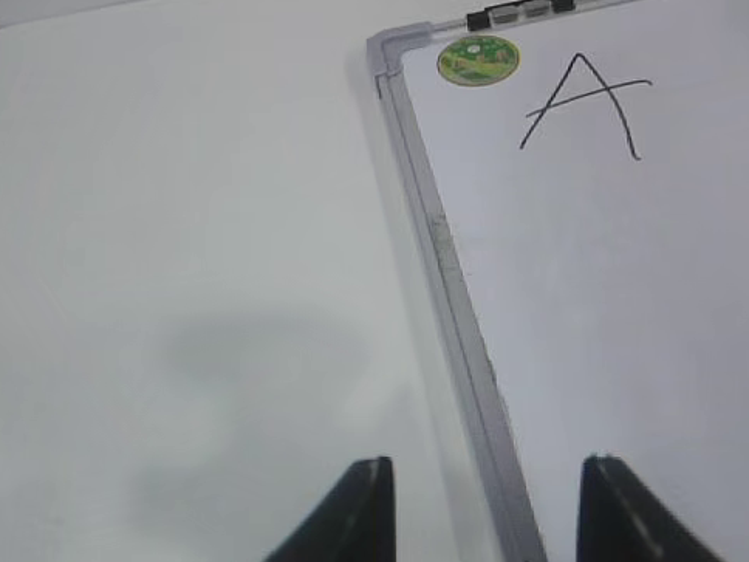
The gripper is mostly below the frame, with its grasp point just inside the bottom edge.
From the viewpoint of this photo, the board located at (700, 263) is 0.404 metres away.
Horizontally, the board is offset from the gripper to the right.
